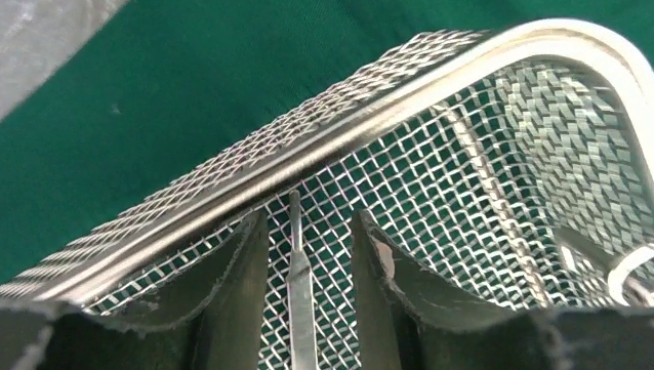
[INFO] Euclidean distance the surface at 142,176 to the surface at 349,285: 3 in
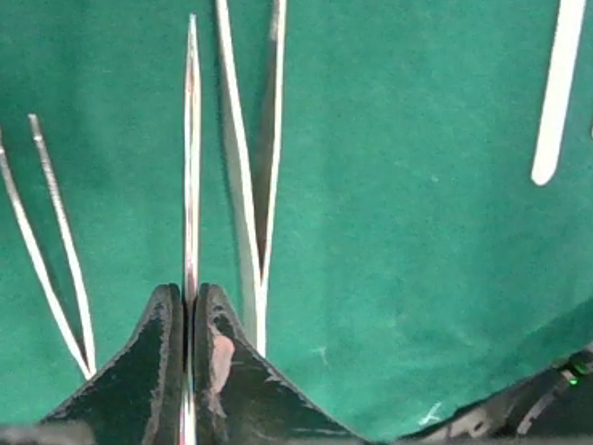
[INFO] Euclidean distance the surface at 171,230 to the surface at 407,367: 5 in
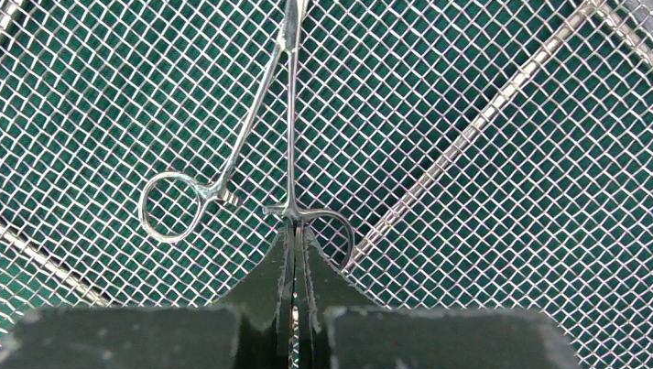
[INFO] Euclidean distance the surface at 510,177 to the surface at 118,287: 6 in
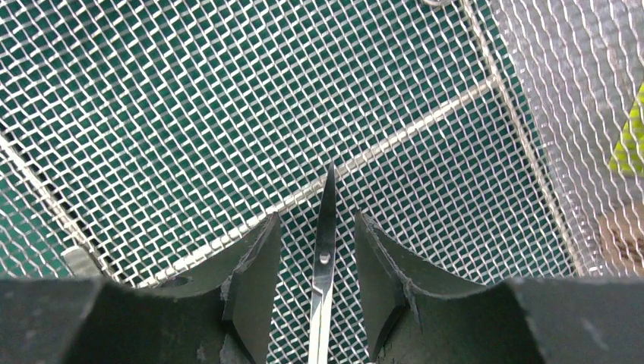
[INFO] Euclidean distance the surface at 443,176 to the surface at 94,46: 7 in
